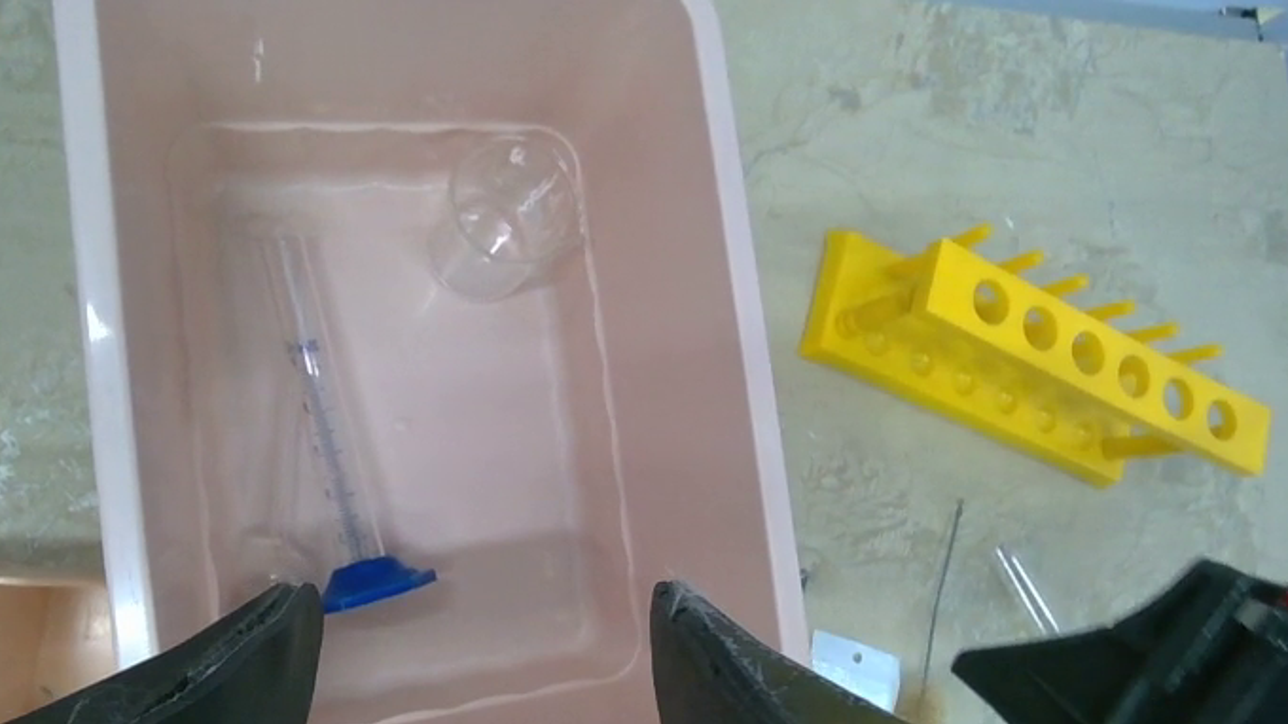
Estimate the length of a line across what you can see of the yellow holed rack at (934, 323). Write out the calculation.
Actual size ≈ 25.1 cm
Opposite edges: (824, 259), (1264, 453)
Size in the image = √((1264 − 824)² + (453 − 259)²) = 481 px
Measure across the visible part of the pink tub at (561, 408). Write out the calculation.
Actual size ≈ 21.1 cm
Opposite edges: (96, 458), (770, 370)
Size in the image = √((770 − 96)² + (458 − 370)²) = 680 px
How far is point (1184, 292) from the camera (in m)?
0.550
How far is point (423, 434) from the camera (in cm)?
38.6
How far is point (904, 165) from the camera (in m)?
0.488
